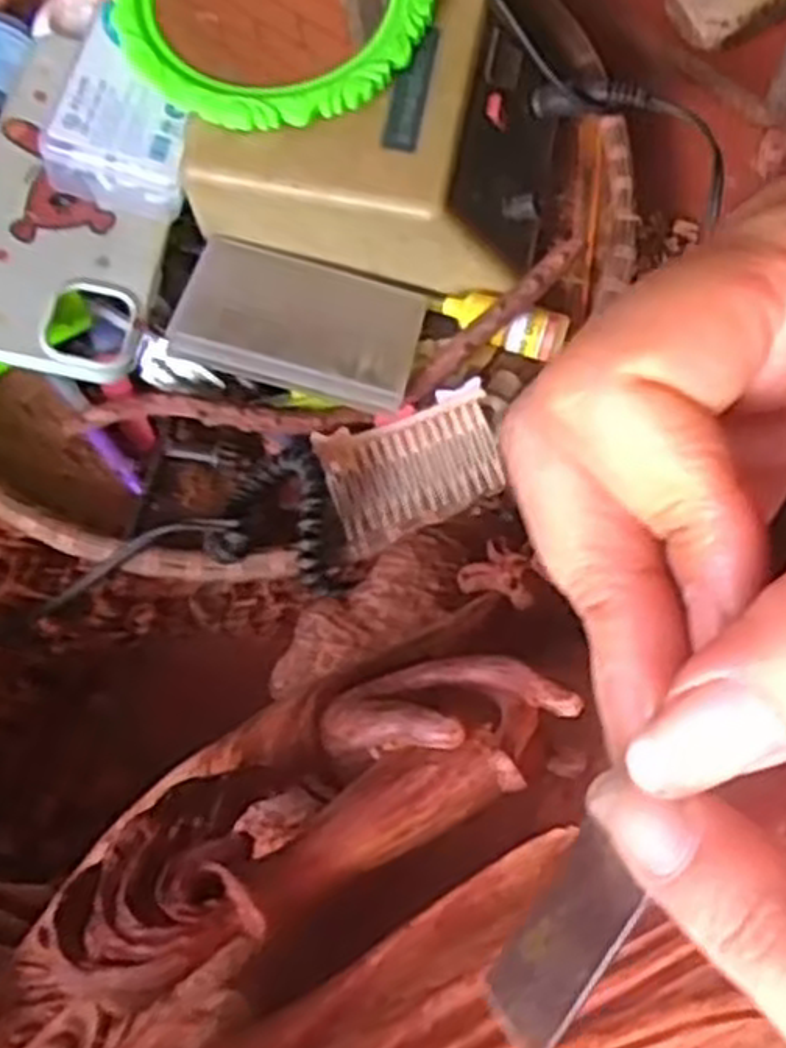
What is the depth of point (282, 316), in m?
0.458
